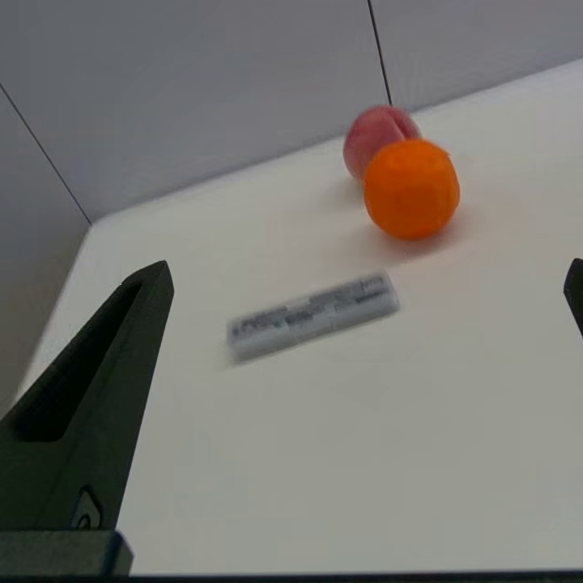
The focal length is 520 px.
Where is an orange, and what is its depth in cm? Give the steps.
Pixel: (410, 175)
Endpoints: (400, 141), (421, 237)
Size in pixels = sqrt((421 - 400)^2 + (237 - 141)^2) = 98 px
Real size: about 7.7 cm
Depth = focal length * real size / size in pixels = 520 * 7.7 / 98 = 40.9 cm
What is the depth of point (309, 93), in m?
0.607
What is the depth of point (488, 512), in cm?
24.8
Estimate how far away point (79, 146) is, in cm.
60.3
